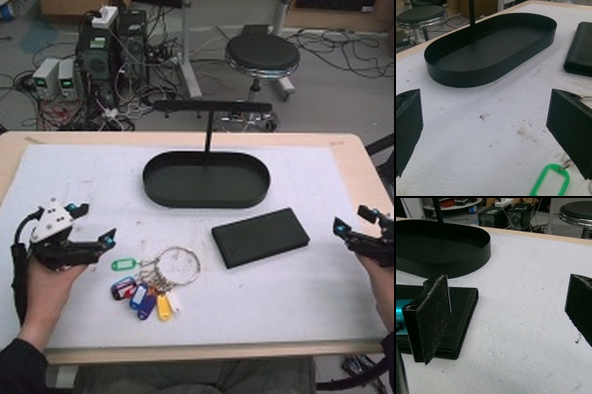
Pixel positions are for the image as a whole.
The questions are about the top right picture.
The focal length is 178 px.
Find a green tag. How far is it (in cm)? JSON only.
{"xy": [552, 182], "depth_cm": 15.6}
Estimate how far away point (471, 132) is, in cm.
20.8
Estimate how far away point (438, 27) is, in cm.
240.2
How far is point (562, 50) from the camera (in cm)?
33.2
